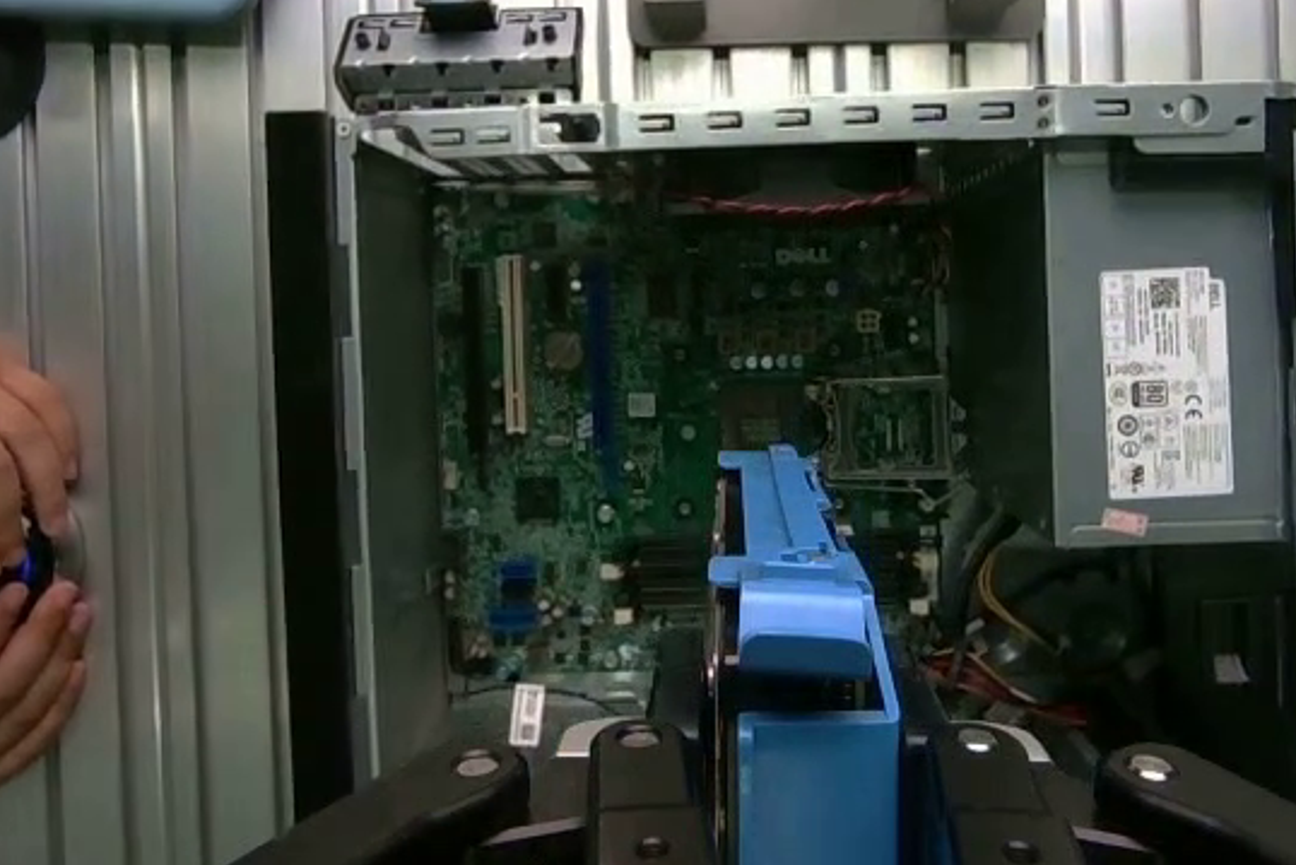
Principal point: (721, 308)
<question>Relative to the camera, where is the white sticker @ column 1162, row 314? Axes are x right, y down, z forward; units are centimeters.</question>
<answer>15.0, 0.2, 32.1</answer>
